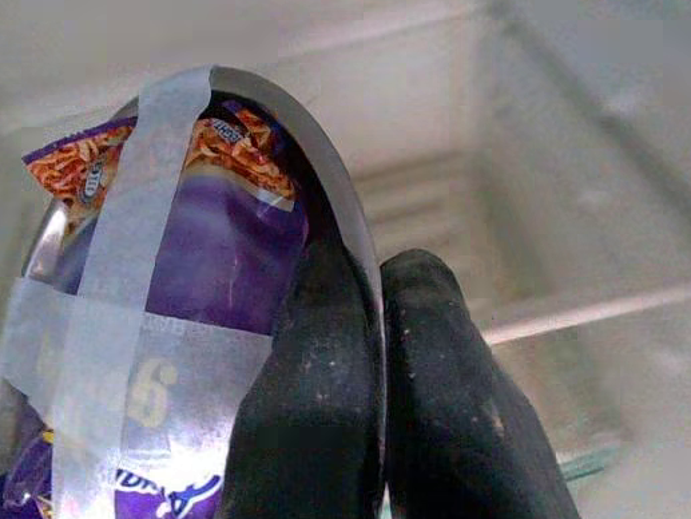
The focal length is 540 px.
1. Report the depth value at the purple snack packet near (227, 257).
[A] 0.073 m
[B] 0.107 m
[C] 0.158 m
B
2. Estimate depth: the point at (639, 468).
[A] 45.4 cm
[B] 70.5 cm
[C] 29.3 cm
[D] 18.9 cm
C
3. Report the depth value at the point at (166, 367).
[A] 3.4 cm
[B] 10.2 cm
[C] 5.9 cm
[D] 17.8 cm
B
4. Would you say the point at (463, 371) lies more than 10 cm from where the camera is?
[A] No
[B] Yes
A
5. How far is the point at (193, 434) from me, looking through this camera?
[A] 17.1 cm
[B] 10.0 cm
B
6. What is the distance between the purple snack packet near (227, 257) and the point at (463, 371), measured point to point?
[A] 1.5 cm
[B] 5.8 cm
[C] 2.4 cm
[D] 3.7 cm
B
